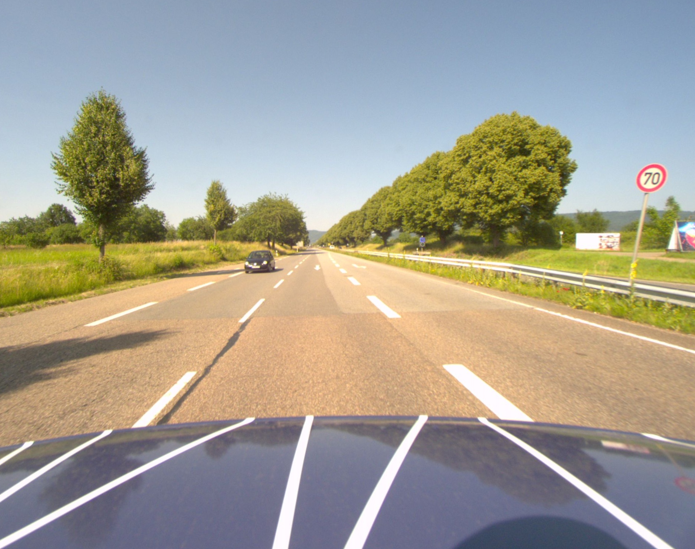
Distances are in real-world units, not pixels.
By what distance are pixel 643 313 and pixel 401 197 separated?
5848 centimetres

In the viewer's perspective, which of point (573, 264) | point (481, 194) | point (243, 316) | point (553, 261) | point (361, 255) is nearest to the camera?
point (243, 316)

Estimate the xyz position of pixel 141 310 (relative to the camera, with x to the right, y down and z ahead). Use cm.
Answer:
(-592, 105, 912)

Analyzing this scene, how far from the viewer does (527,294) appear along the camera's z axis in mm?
10016

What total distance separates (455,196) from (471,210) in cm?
305

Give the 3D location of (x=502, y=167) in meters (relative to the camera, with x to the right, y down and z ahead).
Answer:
(15.04, -10.72, 34.64)

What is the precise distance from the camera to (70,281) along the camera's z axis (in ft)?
44.4

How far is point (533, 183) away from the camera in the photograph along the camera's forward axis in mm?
34939

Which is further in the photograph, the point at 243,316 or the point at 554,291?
the point at 554,291

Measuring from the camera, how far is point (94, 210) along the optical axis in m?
15.1

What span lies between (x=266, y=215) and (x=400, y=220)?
29.5 m

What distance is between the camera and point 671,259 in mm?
24938

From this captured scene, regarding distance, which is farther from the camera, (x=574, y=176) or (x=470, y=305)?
(x=574, y=176)

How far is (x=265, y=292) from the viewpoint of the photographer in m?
12.4

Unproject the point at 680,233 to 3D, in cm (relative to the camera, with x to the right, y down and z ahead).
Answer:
(2445, -316, 2796)

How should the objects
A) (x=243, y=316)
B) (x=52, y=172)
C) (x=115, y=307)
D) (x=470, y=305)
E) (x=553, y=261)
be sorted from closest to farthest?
1. (x=243, y=316)
2. (x=470, y=305)
3. (x=115, y=307)
4. (x=52, y=172)
5. (x=553, y=261)

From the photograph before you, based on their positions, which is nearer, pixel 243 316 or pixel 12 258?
pixel 243 316

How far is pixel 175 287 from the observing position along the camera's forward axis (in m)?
14.7

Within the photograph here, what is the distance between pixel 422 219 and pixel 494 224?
14892mm

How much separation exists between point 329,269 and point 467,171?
78.4 ft

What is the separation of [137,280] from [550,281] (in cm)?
1925

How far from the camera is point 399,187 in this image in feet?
216

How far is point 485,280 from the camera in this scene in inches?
496
